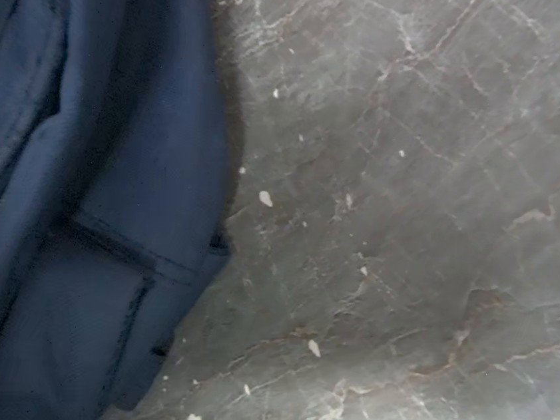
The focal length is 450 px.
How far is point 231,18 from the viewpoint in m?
0.188

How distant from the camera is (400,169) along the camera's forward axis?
6.13 inches

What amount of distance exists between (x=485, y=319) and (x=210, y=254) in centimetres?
9.8

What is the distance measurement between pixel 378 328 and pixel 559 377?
0.060 metres

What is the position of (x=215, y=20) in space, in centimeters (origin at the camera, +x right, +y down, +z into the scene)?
(-2.4, -7.1, 19.1)

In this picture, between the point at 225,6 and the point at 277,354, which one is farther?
the point at 225,6

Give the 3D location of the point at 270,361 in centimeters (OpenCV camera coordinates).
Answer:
(-0.3, 5.5, 16.9)

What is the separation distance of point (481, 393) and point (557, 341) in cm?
2.9

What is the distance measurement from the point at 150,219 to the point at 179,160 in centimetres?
2.1

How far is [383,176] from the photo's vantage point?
0.158 m

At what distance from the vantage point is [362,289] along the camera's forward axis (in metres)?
0.157

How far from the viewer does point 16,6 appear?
141 millimetres

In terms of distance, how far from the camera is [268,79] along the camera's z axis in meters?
0.179

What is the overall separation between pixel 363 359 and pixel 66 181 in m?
0.109

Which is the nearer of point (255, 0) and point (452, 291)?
point (452, 291)

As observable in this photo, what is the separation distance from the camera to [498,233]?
0.461 feet

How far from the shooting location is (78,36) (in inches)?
5.30

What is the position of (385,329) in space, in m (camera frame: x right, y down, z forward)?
(0.038, 0.040, 0.153)

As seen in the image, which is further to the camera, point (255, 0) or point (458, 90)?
point (255, 0)

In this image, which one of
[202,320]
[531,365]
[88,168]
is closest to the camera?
[531,365]

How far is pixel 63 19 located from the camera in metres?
0.138

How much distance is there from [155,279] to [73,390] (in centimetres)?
4.0

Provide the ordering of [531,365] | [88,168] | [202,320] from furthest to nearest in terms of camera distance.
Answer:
[202,320]
[88,168]
[531,365]
